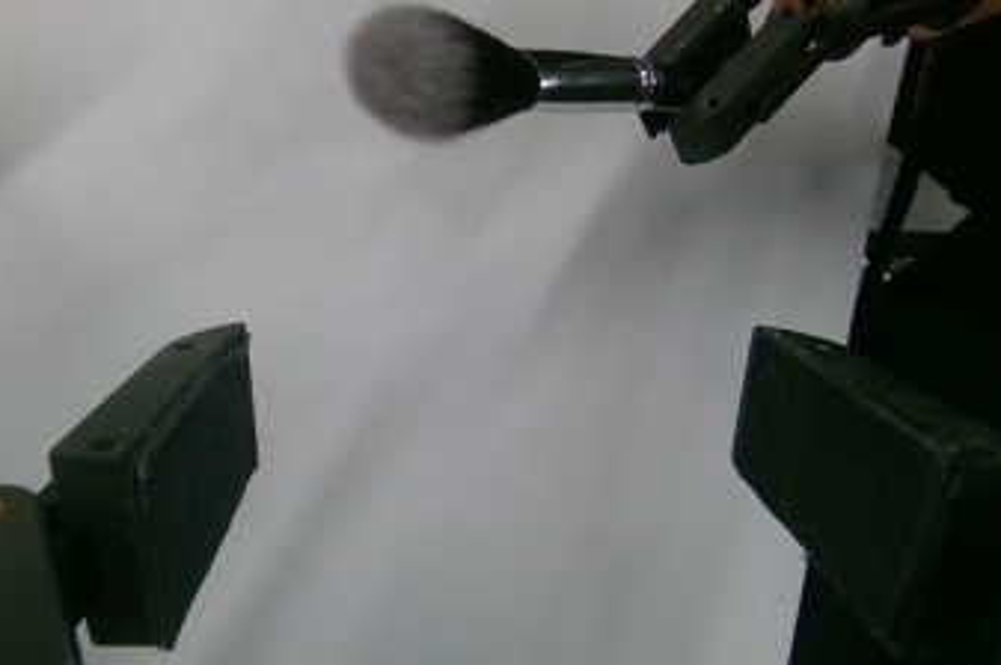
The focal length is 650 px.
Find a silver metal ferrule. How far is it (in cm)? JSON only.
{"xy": [589, 81], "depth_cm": 14.3}
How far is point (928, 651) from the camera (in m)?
0.070
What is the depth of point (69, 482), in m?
0.066
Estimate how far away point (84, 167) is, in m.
0.199
